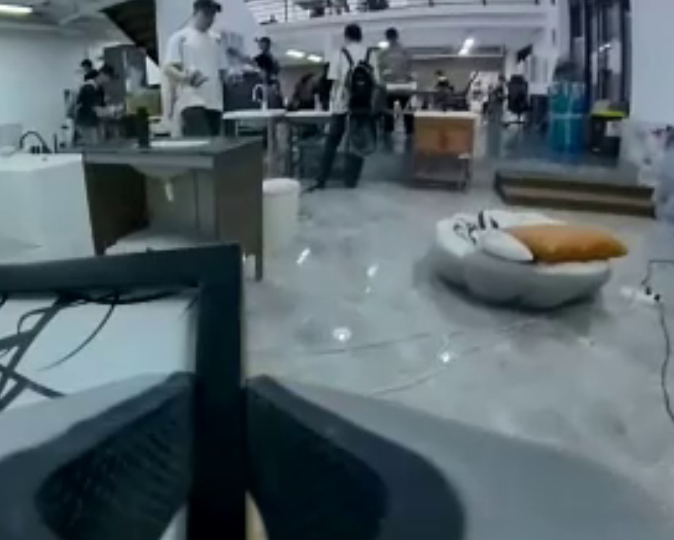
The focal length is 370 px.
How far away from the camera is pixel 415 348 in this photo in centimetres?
159.9

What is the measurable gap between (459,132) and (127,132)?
4174 millimetres

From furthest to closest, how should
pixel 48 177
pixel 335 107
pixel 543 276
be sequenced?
pixel 335 107 > pixel 48 177 > pixel 543 276

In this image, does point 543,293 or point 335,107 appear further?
point 335,107

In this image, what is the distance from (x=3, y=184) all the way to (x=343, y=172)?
3.32 meters

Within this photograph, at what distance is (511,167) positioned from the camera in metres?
3.88

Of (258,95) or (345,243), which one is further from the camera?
(258,95)

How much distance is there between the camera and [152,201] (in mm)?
1983

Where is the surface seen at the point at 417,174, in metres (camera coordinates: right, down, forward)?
(0.876, -0.982, 4.022)

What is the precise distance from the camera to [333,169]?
4162 millimetres

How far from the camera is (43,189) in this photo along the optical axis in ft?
6.61

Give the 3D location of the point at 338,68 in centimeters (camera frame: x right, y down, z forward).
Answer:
(9.5, -196.3, 343.1)

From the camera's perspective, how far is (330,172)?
4186mm

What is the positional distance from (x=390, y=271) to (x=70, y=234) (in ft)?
7.42

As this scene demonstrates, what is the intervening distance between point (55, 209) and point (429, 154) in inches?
136.91

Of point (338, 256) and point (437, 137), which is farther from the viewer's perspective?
point (437, 137)

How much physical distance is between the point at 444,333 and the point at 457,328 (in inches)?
2.81

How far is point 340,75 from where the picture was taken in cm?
343.7

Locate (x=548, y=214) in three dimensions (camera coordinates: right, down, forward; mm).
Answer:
(1858, -419, 3263)

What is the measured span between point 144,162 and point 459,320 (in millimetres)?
1573

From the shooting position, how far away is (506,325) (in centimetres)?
176.0

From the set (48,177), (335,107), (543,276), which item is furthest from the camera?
(335,107)

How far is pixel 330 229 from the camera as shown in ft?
9.19
